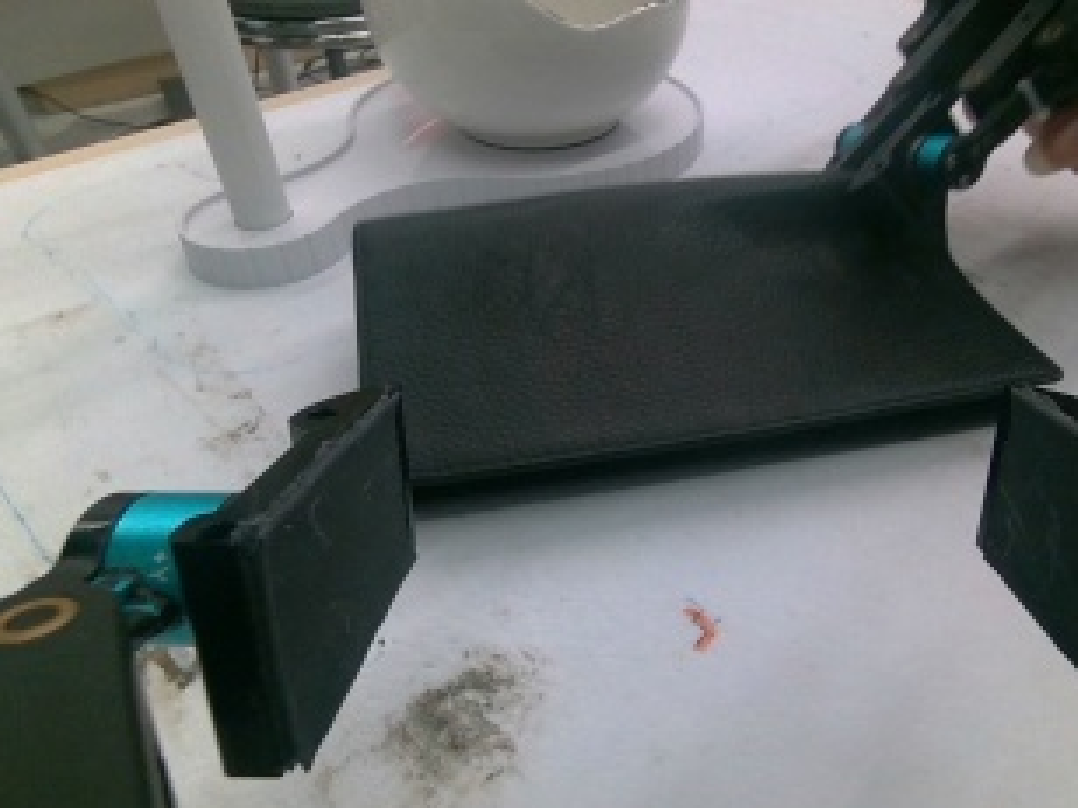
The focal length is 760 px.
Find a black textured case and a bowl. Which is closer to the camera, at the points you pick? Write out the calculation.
Black textured case: pixel (600, 323), depth ~ 22.7 cm
Bowl: pixel (530, 71), depth ~ 28.4 cm
Comparison: 22.7 < 28.4
Closer to the camera: black textured case
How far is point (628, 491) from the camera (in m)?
0.200
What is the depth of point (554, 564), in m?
0.181
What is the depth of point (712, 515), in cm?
19.5
